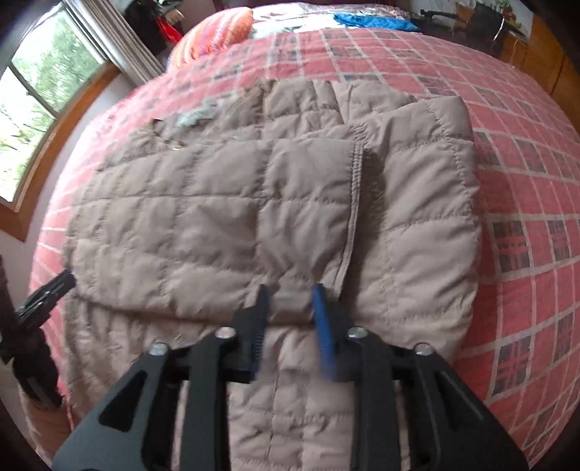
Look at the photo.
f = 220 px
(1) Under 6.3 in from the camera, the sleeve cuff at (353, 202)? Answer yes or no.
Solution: Yes.
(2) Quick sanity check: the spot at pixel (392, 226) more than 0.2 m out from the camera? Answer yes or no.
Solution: No.
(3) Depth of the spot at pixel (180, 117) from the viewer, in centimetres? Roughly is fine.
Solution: 24 cm.
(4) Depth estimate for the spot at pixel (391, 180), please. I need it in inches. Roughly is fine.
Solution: 5 in.
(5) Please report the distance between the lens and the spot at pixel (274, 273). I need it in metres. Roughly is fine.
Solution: 0.12 m.
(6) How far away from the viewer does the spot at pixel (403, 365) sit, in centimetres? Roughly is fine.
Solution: 6 cm.
